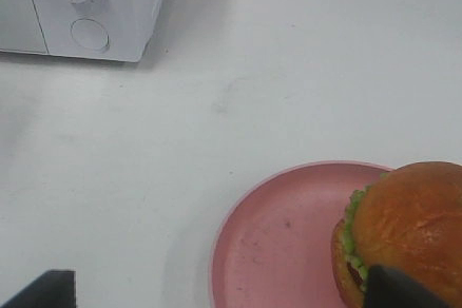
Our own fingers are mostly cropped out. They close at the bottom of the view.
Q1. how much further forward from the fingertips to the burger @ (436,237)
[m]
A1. 0.150 m

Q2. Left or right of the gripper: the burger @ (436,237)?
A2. right

